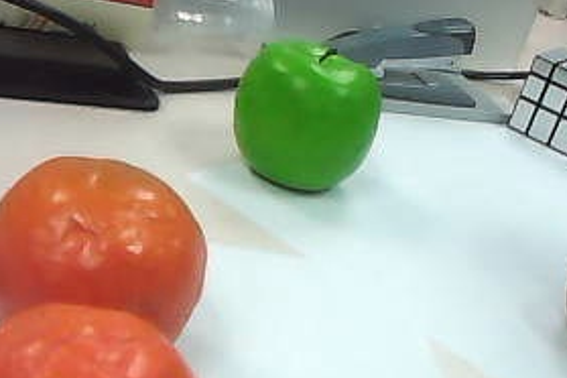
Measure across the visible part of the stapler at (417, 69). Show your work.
True size ≈ 6.5 cm
Endpoints: (417, 23), (417, 112)
Apparent size = 112 - 23 = 89 px
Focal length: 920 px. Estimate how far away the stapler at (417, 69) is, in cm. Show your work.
Depth = focal length × true size / apparent size = 920 × 6.5 / 89 = 67.2 cm
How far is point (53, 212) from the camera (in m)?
0.302
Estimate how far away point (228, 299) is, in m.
0.408
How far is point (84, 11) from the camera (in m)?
0.582
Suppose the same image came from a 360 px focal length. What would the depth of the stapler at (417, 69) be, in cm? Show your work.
Depth = focal length × true size / apparent size = 360 × 6.5 / 89 = 26.3 cm
